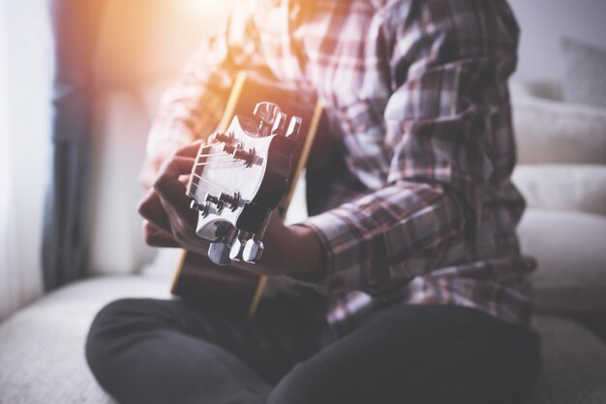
- I want to know how far the guitar headstock is from the camera. (Unit: centimetres) Round it. Number only.
= 71
- Can you estimate how wide the guitar headstock actually is in centimetres? Round it. Number only.
= 8
